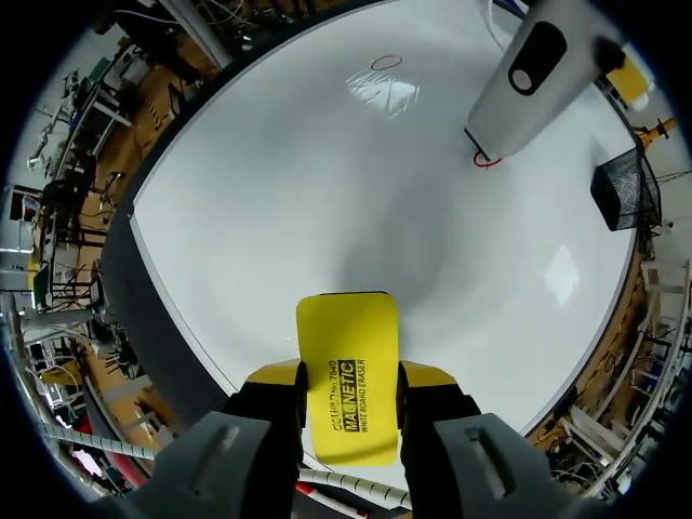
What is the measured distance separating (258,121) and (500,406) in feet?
1.264

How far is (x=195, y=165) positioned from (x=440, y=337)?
1.012 ft

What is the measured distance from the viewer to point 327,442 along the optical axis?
0.092 m

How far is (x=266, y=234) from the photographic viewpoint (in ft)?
0.612

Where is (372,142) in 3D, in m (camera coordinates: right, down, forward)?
(0.018, -0.108, 0.180)

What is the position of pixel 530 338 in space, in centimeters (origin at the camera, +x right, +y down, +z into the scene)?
(17.1, 7.1, 16.0)

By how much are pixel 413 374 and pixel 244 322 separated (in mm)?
158

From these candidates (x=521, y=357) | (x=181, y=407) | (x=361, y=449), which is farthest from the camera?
(x=181, y=407)

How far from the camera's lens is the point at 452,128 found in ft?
0.567

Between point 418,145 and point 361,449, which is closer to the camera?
point 361,449

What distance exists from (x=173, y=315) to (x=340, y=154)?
248 mm

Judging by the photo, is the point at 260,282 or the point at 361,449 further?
the point at 260,282

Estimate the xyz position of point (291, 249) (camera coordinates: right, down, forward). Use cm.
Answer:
(-5.0, -1.3, 18.4)

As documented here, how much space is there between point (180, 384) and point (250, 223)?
226 millimetres

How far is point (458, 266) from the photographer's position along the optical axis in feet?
0.557

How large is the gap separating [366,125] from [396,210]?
0.087 metres

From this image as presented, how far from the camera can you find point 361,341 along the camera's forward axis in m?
0.097

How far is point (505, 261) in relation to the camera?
16.5 cm

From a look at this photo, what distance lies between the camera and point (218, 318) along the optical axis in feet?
0.623

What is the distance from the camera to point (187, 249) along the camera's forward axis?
0.196 metres

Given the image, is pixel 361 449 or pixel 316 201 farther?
pixel 316 201

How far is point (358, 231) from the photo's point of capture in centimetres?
17.9

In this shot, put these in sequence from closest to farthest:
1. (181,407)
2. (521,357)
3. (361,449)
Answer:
(361,449) → (521,357) → (181,407)
